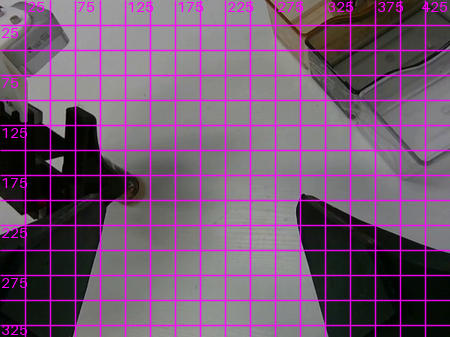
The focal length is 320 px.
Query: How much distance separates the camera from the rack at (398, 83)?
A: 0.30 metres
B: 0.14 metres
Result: A
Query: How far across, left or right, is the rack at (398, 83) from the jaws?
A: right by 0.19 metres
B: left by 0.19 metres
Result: A
